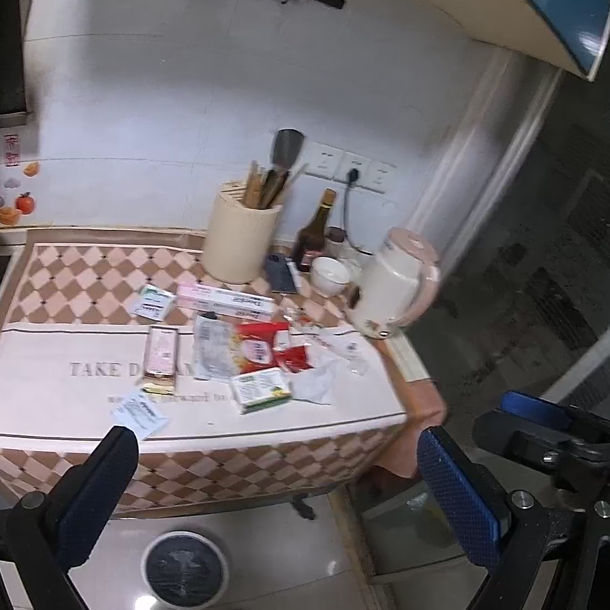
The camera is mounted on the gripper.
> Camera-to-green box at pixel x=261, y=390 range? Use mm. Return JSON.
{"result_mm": 586}
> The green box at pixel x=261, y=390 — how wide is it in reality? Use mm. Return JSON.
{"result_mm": 68}
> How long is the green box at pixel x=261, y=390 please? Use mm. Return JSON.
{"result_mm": 100}
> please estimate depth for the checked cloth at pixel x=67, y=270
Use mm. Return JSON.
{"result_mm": 661}
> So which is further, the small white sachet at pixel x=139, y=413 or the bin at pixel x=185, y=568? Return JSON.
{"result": "bin"}
